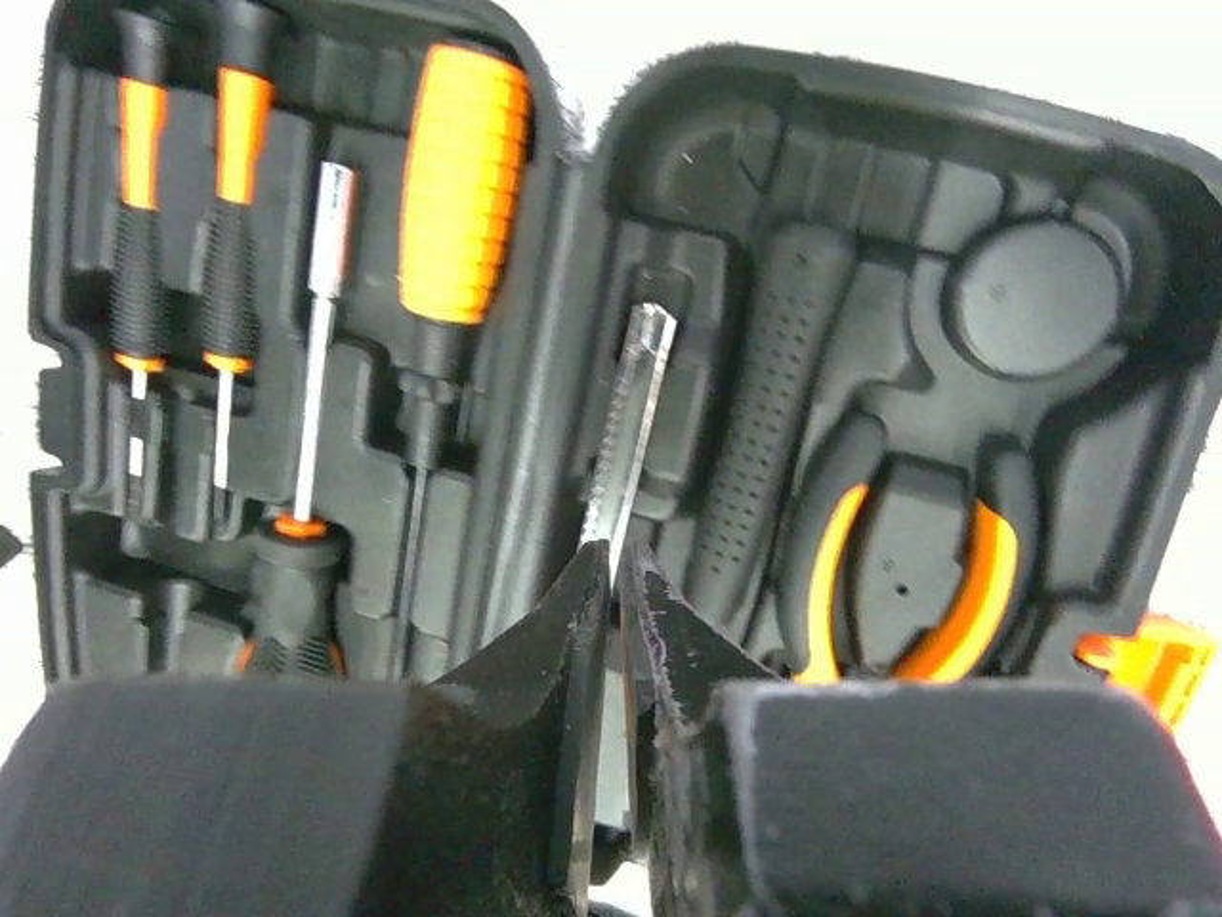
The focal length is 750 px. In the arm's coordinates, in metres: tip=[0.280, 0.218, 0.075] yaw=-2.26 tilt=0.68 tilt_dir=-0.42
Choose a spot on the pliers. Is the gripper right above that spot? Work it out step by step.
Pliers: pixel (999, 558)
Going straight down, the gripper lands at: (656, 496)
Error right in the picture ≈ 0.084 m
Error up in the picture ≈ -0.010 m
Picture right, in the arm's axes = (cos(yaw), sin(yaw)) = (cos(-2.26), sin(-2.26)) = (-0.636, -0.772)
Picture up, in the arm's axes = (-sin(yaw), cos(yaw)) = (0.772, -0.636)
Move = error right × picture right + error up × picture up = 0.084 × (-0.636, -0.772) + (-0.010) × (0.772, -0.636) = (-0.061, -0.058) m
New position = tip + move = (0.280, 0.218) + (-0.061, -0.058) = (0.219, 0.160) m
Distance to move = √((-0.061)² + (-0.058)²) = 0.084 m
Lined up (within 0.02 m)? 0.084 ≥ 0.02, so no
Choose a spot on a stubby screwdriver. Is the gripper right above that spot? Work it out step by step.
Stubby screwdriver: pixel (472, 104)
Going straight down, the gripper lands at: (656, 496)
Error right in the picture ≈ -0.040 m
Error up in the picture ≈ 0.094 m
Picture right, in the arm's axes = (cos(yaw), sin(yaw)) = (cos(-2.26), sin(-2.26)) = (-0.636, -0.772)
Picture up, in the arm's axes = (-sin(yaw), cos(yaw)) = (0.772, -0.636)
Move = error right × picture right + error up × picture up = -0.040 × (-0.636, -0.772) + 0.094 × (0.772, -0.636) = (0.098, -0.029) m
New position = tip + move = (0.280, 0.218) + (0.098, -0.029) = (0.378, 0.189) m
Distance to move = √(0.098² + (-0.029)²) = 0.102 m
Lined up (within 0.02 m)? 0.102 ≥ 0.02, so no
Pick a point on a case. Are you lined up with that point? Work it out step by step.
Case: pixel (812, 209)
Going straight down, the gripper lands at: (656, 496)
Error right in the picture ≈ 0.038 m
Error up in the picture ≈ 0.072 m
Picture right, in the arm's axes = (cos(yaw), sin(yaw)) = (cos(-2.26), sin(-2.26)) = (-0.636, -0.772)
Picture up, in the arm's axes = (-sin(yaw), cos(yaw)) = (0.772, -0.636)
Move = error right × picture right + error up × picture up = 0.038 × (-0.636, -0.772) + 0.072 × (0.772, -0.636) = (0.031, -0.075) m
New position = tip + move = (0.280, 0.218) + (0.031, -0.075) = (0.311, 0.143) m
Distance to move = √(0.031² + (-0.075)²) = 0.081 m
Lined up (within 0.02 m)? 0.081 ≥ 0.02, so no
